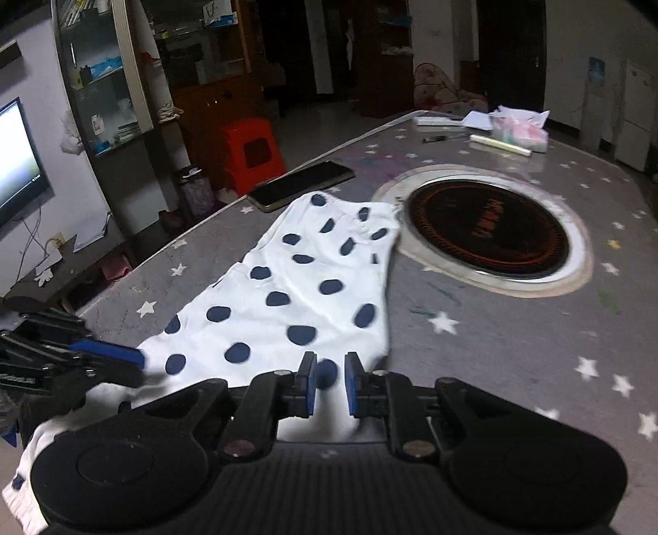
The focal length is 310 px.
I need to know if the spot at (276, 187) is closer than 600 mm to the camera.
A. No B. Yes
B
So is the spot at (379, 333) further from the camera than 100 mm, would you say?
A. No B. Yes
B
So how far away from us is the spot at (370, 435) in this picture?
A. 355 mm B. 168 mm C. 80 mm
B
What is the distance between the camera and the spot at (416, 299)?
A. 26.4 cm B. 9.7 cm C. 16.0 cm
A
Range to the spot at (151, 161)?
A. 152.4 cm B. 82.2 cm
A
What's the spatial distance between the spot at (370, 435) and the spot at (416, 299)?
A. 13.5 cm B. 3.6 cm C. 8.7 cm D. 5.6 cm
A
